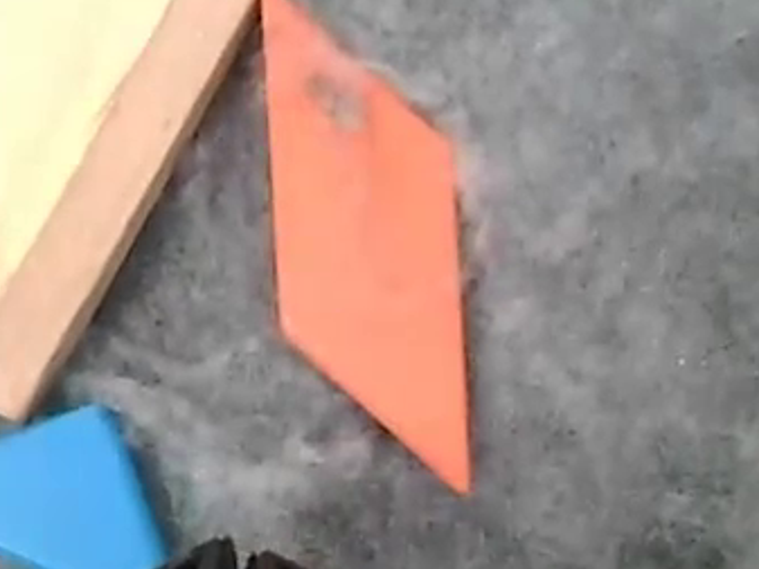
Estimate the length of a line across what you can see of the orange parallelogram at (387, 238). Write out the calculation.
Physical size ~ 2.5 cm
Endpoints: (274, 245), (459, 235)
Apparent size = sqrt((459 - 274)**2 + (245 - 235)**2) = 185 px
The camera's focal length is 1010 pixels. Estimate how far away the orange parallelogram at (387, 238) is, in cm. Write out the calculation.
Depth = focal length * physical size / apparent size = 1010 * 2.5 / 185 = 13.6 cm
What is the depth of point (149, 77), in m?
0.14
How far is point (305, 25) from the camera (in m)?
0.14
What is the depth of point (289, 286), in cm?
14.0
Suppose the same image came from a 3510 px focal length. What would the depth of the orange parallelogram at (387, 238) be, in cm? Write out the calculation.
Depth = focal length * physical size / apparent size = 3510 * 2.5 / 185 = 47.4 cm
